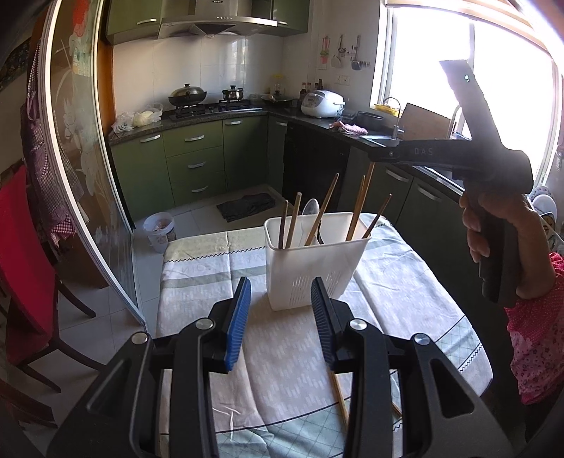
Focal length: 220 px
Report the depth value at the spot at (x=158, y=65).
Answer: roughly 1.264 metres
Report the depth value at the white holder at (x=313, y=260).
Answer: roughly 0.283 metres
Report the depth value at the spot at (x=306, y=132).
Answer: roughly 1.333 metres
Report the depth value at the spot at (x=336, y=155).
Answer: roughly 1.194 metres
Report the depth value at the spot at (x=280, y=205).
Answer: roughly 1.897 metres
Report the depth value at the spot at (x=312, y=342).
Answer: roughly 0.318 metres
